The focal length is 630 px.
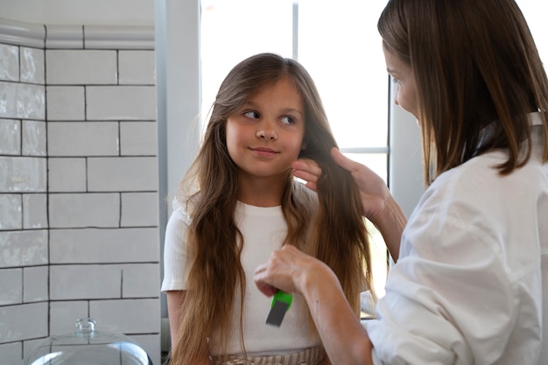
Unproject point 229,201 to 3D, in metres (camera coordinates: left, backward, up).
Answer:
(0.10, -1.43, -0.04)

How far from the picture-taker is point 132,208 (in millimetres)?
1504

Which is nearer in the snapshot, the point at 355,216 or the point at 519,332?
the point at 519,332

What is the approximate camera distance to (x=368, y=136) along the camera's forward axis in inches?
69.9

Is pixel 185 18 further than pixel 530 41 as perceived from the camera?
Yes

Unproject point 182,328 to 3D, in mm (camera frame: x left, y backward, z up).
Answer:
(192, -1315, -307)

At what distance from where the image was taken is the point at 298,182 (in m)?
1.60

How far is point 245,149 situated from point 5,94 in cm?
56

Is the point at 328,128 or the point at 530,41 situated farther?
the point at 328,128

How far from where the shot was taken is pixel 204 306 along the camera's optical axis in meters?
1.32

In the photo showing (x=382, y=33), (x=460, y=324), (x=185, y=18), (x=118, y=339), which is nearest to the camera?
(x=460, y=324)

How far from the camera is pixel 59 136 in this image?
1.48 metres

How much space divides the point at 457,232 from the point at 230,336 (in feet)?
2.29

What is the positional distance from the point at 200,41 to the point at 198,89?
0.44 feet

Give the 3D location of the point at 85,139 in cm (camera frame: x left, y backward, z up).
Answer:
(45, -149, 10)

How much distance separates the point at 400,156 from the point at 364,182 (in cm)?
39

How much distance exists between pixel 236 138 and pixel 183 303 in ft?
1.25

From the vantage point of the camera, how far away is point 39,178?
4.81ft

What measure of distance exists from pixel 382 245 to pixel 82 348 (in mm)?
921

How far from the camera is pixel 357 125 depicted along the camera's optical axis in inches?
69.8

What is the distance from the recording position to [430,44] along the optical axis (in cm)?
89

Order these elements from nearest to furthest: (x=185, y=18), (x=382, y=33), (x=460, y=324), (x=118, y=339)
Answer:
(x=460, y=324) → (x=382, y=33) → (x=118, y=339) → (x=185, y=18)

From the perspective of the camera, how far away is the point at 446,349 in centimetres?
78
